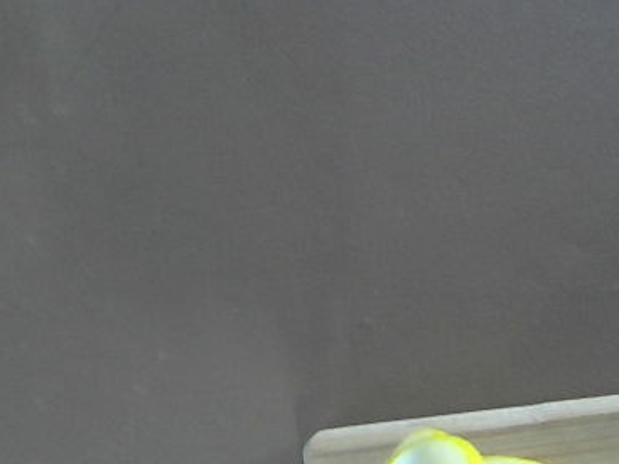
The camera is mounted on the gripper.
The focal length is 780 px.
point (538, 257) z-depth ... 0.228 m
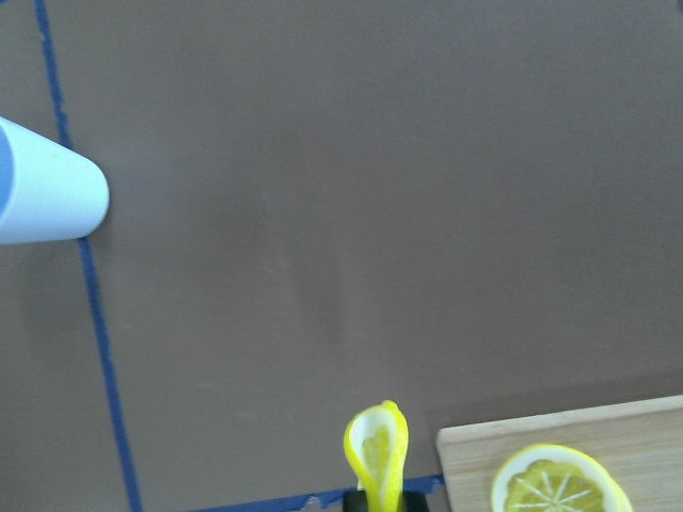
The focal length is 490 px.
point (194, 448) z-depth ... 0.323 m
